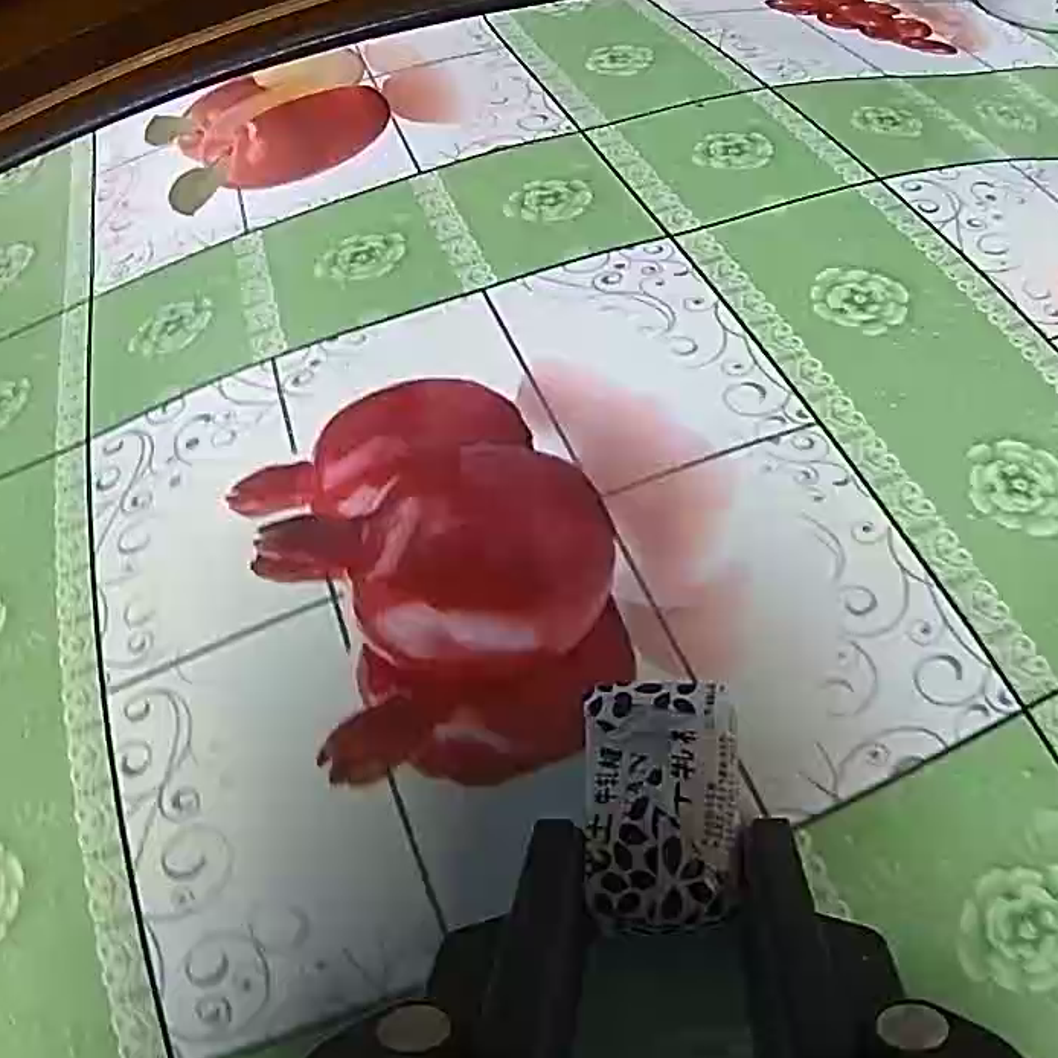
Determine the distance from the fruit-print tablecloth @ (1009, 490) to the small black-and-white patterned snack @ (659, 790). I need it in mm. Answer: 94 mm
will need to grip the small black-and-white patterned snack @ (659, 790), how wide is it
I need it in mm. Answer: 20 mm
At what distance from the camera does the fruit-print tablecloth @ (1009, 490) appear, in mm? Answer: 168 mm
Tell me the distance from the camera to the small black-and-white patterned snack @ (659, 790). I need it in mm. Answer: 119 mm
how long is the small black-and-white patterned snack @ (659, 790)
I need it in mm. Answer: 33 mm
